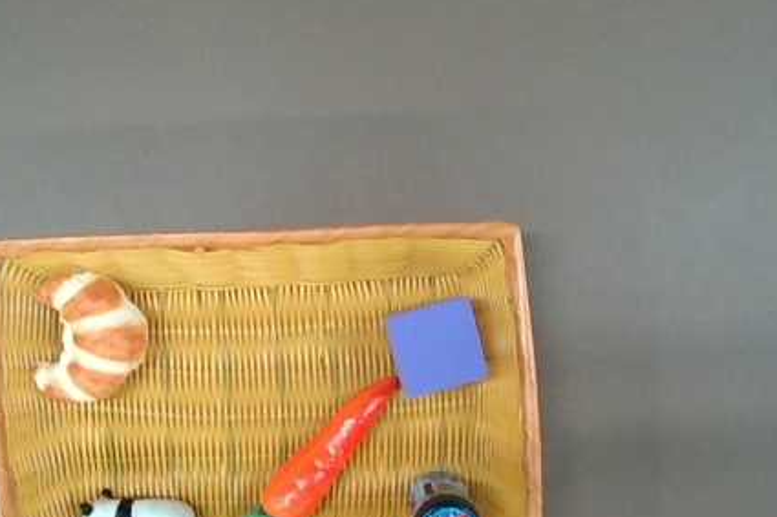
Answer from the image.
Which would take fewer copies to span the length of a table: the basket @ column 267, row 320 or the purple block @ column 437, row 349?

the basket

Someone behind the camera is looking at the croissant @ column 105, row 326. Which way should they turn their head to see the purple block @ column 437, row 349, right or left?

right

Which way does the basket @ column 267, row 320 travel if it's shoved inward, toward the photo's middle, right or left?

right

If the image were spun half a turn in its own plane, would the croissant @ column 105, row 326 lie to the right or left of the purple block @ column 437, row 349?

right

With y measured upward from the image's bottom edge, which of the croissant @ column 105, row 326 or the carrot @ column 304, row 481 comes first when sorting by y ascending?

the carrot

Viewing this photo on a small screen that starts at the top and scrolls down, which of the carrot @ column 304, row 481 or the croissant @ column 105, row 326 comes into view last?

the carrot

